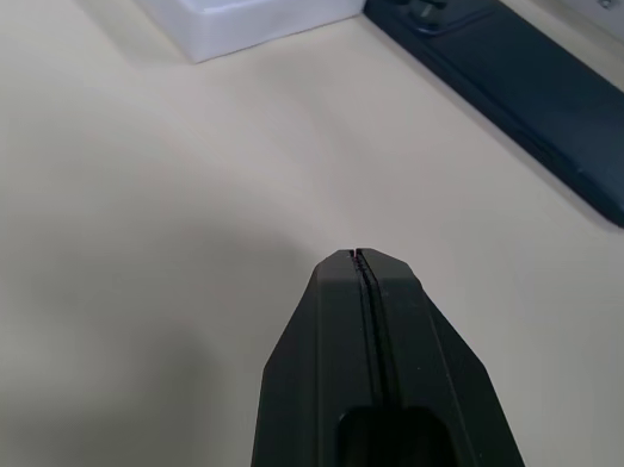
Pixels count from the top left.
The spot at (243,94) closer than the spot at (470,359)? Answer: no
The spot at (425,316) closer than the spot at (325,19)? Answer: yes
Distance of the spot at (240,61) relative to the spot at (553,197) (mm)? Answer: 129 mm
How far off is the spot at (586,236) from whoever took this picture (mm)? Answer: 174 mm
What distance separates the spot at (553,197) from the camera (mm)? Answer: 180 mm
Guess how far the spot at (240,61) is from the lens. Give it in mm. Answer: 172 mm
